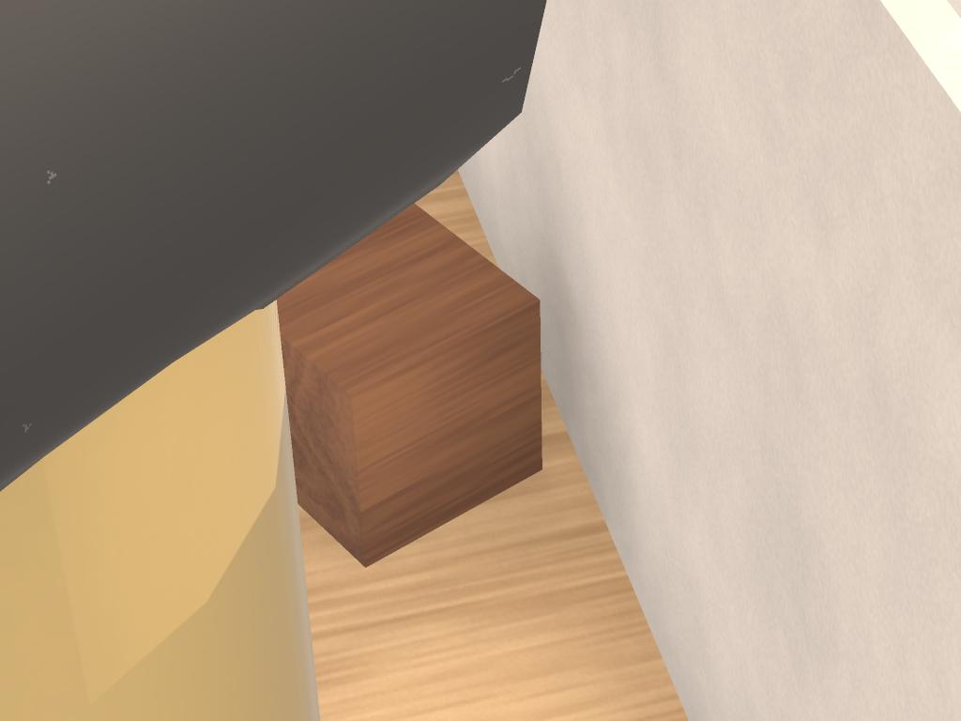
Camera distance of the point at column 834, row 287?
roughly 28.7 centimeters
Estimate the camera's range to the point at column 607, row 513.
roughly 43.6 centimeters
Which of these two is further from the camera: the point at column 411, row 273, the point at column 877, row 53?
the point at column 411, row 273
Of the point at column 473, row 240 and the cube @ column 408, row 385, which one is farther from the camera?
the point at column 473, row 240
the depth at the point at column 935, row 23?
roughly 25.2 centimeters
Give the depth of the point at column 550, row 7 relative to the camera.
roughly 40.9 centimeters
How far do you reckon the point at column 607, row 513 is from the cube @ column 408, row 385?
roughly 4.8 centimeters
